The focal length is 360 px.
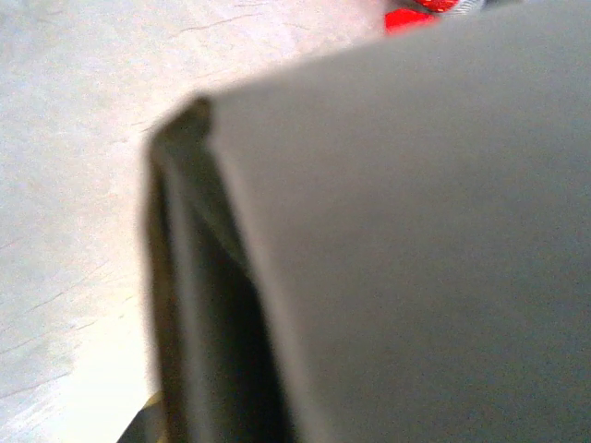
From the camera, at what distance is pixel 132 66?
19.8 centimetres

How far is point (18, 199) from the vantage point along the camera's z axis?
17.2 cm

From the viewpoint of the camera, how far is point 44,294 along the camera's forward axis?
184mm

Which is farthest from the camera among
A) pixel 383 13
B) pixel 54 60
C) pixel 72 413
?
pixel 383 13

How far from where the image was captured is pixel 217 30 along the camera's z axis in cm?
22.8

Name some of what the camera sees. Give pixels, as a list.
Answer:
- blurred grey paper [416,232]

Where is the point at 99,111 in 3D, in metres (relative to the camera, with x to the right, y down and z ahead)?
(-0.101, -0.059, 0.190)

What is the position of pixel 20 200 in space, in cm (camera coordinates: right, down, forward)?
(-13.0, -1.1, 17.2)

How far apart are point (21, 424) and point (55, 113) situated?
158 millimetres

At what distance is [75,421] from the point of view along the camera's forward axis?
0.20m

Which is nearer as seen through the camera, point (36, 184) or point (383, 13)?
point (36, 184)

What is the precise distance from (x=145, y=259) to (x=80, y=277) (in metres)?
0.04

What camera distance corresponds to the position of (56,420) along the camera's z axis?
0.636 ft

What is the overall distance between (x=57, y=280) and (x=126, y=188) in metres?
0.06

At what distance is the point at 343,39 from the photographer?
30.3cm

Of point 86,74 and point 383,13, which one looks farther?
point 383,13

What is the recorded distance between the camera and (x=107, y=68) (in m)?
0.19

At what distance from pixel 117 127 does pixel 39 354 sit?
12.6cm
